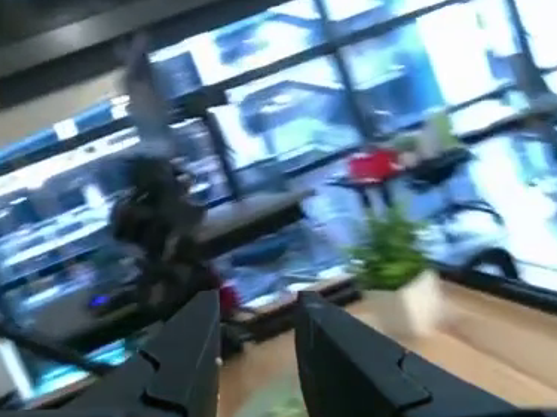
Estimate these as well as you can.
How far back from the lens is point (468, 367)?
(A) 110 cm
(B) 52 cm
B
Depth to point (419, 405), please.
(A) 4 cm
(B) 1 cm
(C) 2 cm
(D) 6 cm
D
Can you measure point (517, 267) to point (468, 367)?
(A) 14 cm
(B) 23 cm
B
